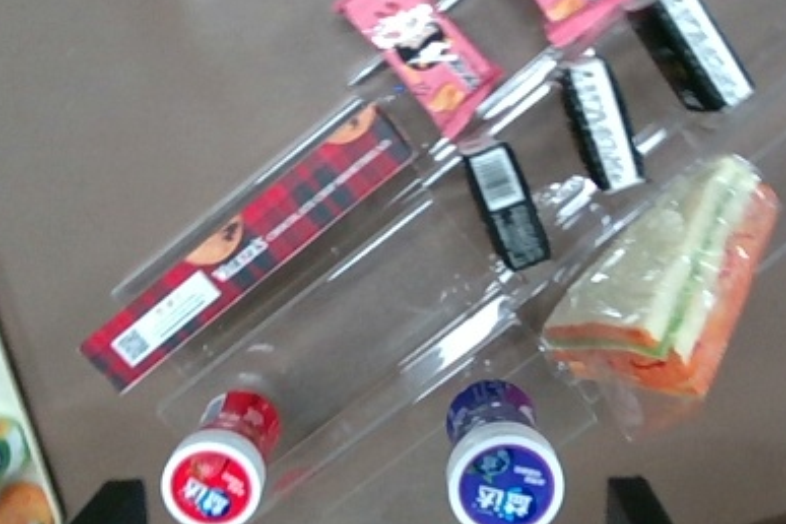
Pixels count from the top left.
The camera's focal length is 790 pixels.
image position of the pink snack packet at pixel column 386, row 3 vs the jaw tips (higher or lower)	higher
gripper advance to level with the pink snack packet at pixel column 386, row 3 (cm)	36.1
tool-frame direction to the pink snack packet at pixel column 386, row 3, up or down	up
